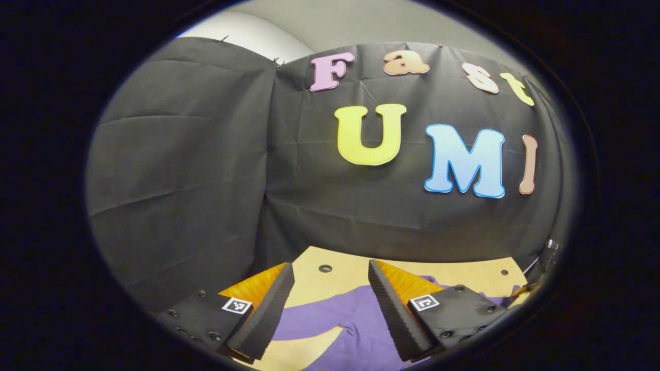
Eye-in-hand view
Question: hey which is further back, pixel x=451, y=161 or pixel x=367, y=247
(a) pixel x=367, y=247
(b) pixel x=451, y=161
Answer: a

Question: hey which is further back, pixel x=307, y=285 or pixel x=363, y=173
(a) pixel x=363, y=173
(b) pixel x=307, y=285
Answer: a

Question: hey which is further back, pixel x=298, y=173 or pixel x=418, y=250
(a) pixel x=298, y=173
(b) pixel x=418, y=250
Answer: a

